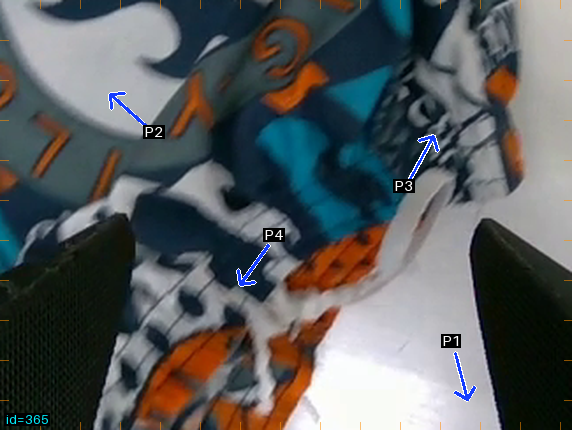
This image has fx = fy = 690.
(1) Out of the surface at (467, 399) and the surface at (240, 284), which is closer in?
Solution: The surface at (240, 284).
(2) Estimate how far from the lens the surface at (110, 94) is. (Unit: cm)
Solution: About 24.2 centimeters.
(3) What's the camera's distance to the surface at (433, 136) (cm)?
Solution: Around 22.4 centimeters.
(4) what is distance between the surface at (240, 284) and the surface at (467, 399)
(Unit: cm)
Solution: It comes to 11.2 centimeters.
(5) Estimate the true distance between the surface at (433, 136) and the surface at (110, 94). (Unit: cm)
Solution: Straight line: 11.4 centimeters.
